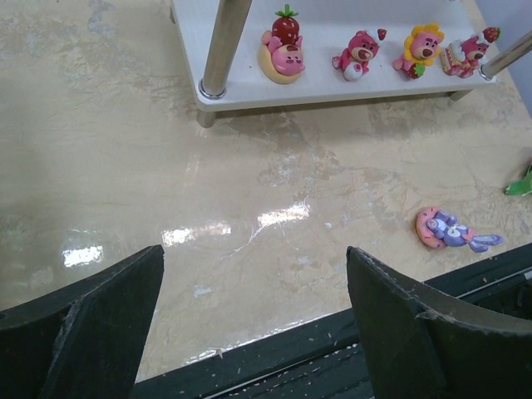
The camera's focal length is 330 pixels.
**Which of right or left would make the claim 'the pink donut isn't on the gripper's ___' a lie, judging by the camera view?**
right

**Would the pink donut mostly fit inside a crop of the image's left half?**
no

